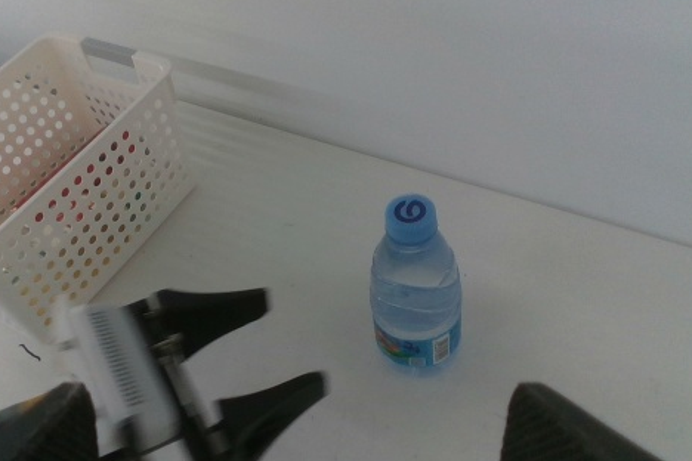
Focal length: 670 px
Q1. How big is the gap between the gripper tips and the bottle?
a) 8.4cm
b) 32.8cm
c) 4.2cm
d) 16.6cm
A1. b)

